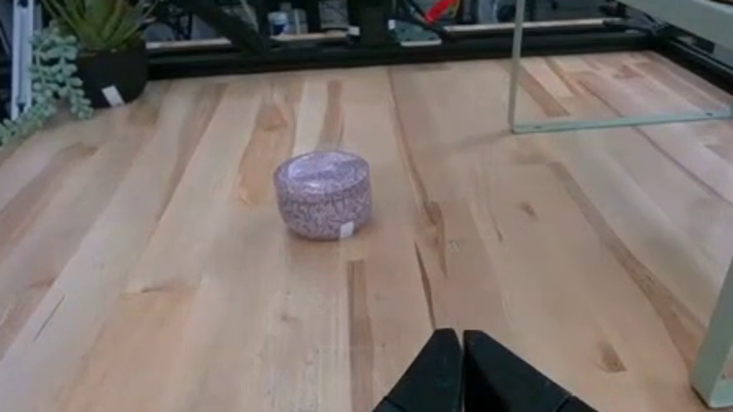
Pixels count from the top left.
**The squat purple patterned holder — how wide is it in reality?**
I'd estimate 2.3 inches.

